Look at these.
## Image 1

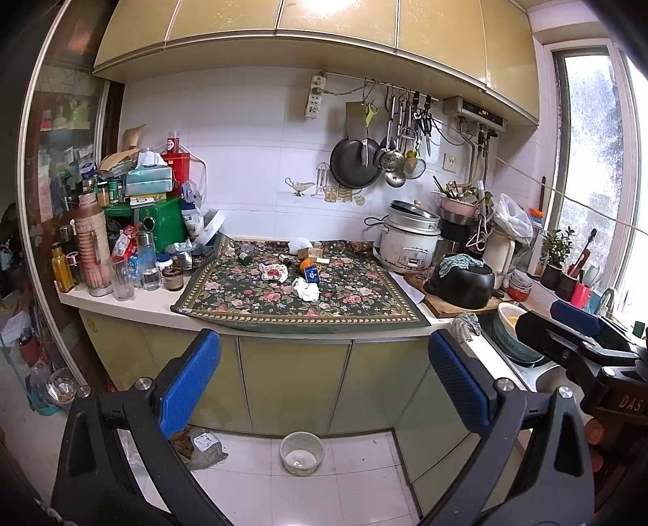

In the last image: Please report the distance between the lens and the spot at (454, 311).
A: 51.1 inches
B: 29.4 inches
B
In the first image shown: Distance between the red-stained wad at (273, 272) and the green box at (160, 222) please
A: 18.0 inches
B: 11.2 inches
A
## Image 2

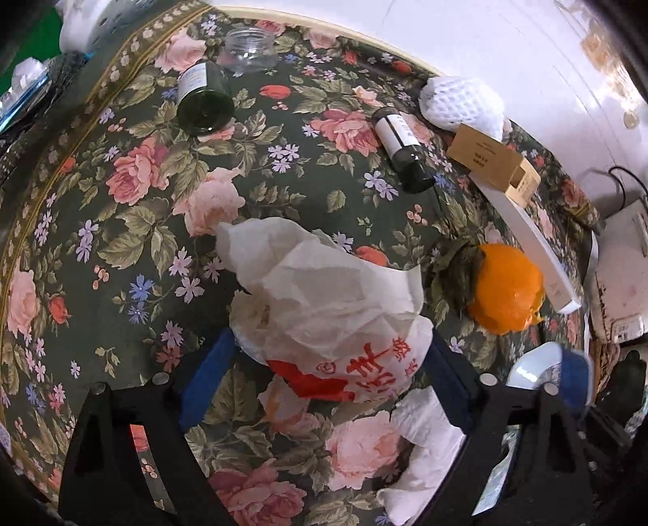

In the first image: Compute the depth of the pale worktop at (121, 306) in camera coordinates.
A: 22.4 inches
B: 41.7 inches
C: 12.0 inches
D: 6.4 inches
A
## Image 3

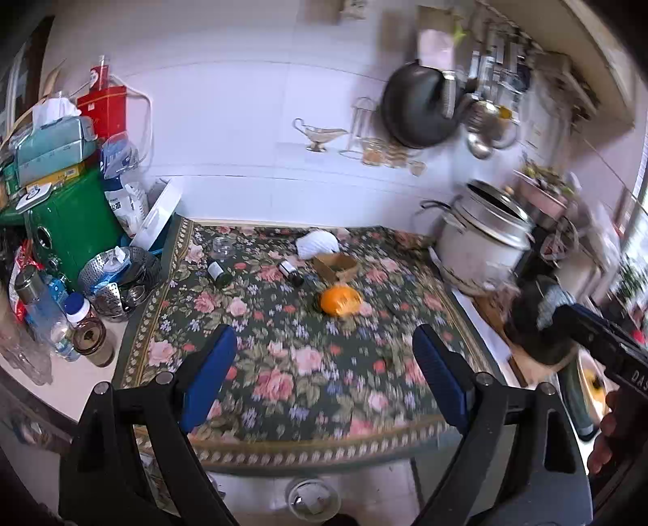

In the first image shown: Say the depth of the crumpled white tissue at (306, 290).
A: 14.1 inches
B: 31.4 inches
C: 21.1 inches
B
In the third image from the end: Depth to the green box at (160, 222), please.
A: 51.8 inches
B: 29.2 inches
B
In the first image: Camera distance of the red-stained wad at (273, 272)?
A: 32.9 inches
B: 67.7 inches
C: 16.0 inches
A
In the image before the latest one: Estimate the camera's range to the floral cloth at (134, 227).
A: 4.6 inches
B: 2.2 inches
A
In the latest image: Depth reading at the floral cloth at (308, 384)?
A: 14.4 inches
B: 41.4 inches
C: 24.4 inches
A
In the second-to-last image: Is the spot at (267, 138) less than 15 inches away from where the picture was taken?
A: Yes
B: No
A
